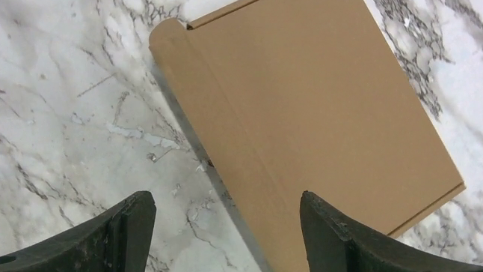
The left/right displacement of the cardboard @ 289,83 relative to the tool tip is 1.6 inches to the right.
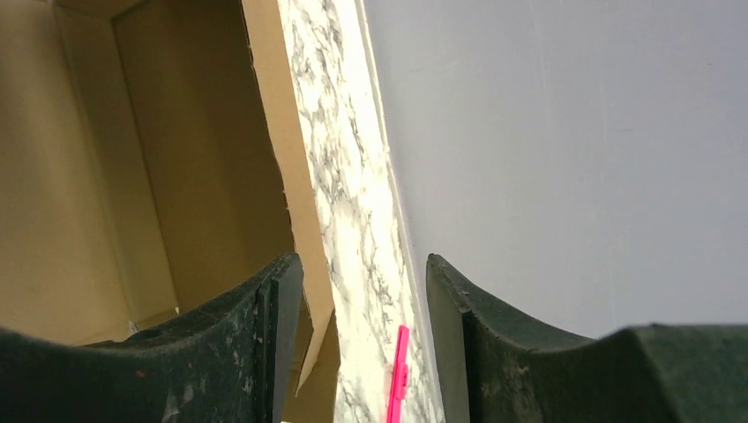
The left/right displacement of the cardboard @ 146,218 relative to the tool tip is 5.9 inches to the left.
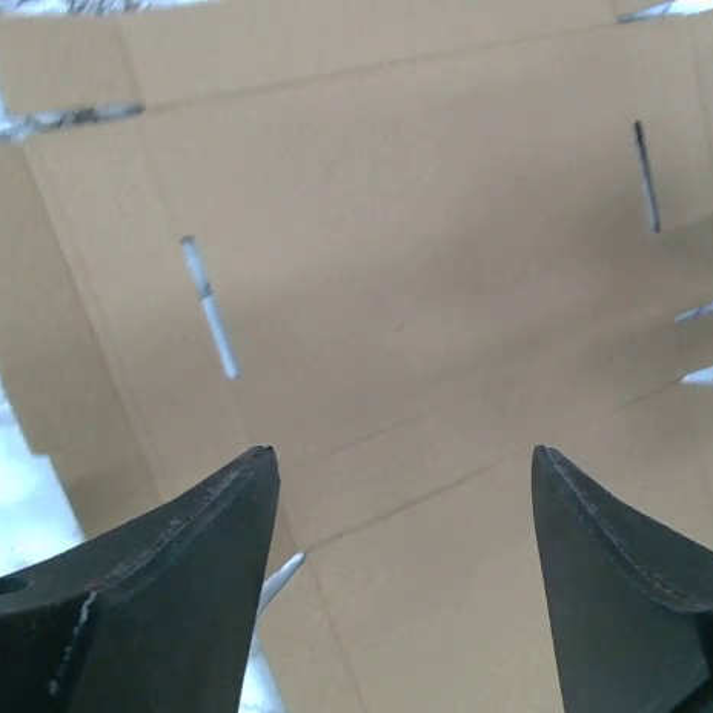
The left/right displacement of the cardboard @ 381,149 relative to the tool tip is 0.5 inches to the left.
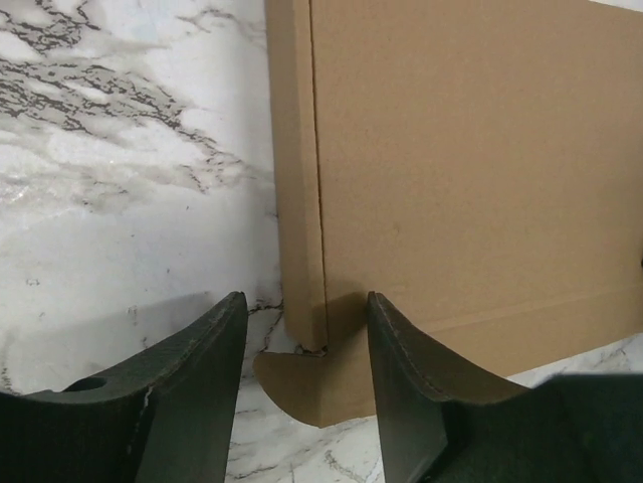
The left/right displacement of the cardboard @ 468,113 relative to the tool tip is 2.4 inches to the right.
